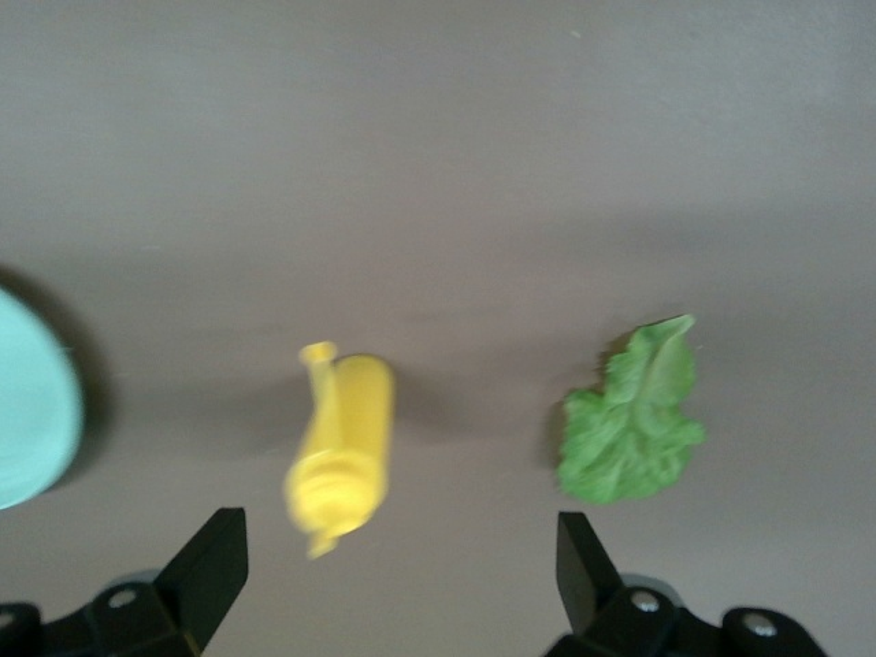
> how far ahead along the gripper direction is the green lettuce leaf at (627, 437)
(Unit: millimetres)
255
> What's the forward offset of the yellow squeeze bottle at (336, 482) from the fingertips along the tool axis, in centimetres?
9.5
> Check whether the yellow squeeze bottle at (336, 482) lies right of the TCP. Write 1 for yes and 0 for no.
0
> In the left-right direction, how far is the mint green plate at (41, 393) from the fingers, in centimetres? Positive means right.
-28.3
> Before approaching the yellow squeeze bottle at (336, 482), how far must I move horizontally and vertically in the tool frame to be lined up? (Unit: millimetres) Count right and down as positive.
[-40, 26]
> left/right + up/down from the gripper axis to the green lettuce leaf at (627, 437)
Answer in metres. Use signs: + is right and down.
[0.163, 0.056]
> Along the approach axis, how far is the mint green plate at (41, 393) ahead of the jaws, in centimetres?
22.7
